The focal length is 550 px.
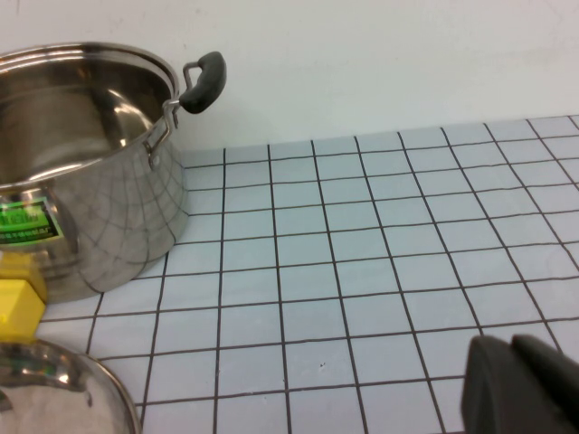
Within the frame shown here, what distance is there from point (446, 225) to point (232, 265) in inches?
7.70

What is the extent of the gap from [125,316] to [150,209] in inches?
3.33

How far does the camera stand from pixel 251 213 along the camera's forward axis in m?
0.519

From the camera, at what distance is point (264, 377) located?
0.379 metres

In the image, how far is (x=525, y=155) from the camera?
1.904 ft

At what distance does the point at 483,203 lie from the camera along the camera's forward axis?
0.520 m

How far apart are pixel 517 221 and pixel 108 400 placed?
0.372 m

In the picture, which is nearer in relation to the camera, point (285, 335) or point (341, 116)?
point (285, 335)

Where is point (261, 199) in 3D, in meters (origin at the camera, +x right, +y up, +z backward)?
(-0.026, 0.029, -0.536)

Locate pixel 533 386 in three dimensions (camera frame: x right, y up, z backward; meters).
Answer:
(0.041, -0.026, -0.092)

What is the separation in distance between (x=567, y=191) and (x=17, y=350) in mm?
492

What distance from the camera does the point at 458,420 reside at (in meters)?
0.350

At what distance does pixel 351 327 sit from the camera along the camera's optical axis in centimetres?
41.0

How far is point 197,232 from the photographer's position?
0.499m

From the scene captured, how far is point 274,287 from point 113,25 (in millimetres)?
291

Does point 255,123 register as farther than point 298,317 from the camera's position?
Yes

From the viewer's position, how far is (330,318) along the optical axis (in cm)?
41.7

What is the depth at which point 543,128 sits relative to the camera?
2.021ft

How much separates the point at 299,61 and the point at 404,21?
10.9 cm

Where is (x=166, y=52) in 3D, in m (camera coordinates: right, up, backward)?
(-0.118, 0.172, -0.540)
